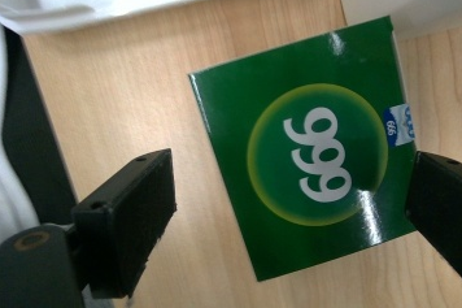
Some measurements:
[request] Any idea how wide the carton is?
[reply] Somewhere near 7.4 centimetres.
[request] Tell me the distance from the viewpoint to the carton.
[reply] It's about 10.9 centimetres away.
